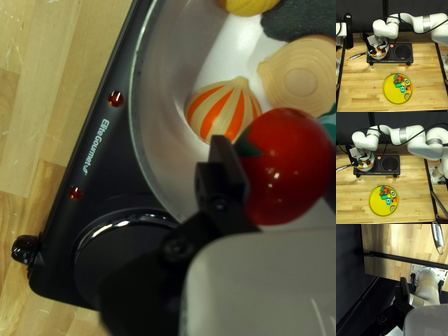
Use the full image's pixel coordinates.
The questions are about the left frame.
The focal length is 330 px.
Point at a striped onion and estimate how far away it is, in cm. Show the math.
Pixel: (220, 115)
Edge pixels: (190, 128), (255, 97)
Span in the image = √((255 − 190)² + (128 − 97)²) = 72 px
Real span ≈ 4.7 cm
Depth = focal length × real span / span in the image = 330 × 4.7 / 72 = 21.5 cm
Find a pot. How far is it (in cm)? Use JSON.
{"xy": [164, 143], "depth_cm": 19.6}
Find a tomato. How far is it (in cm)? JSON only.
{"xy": [288, 165], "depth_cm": 13.9}
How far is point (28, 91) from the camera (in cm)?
30.7
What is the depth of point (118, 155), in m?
0.275
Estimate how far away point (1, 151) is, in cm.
33.8
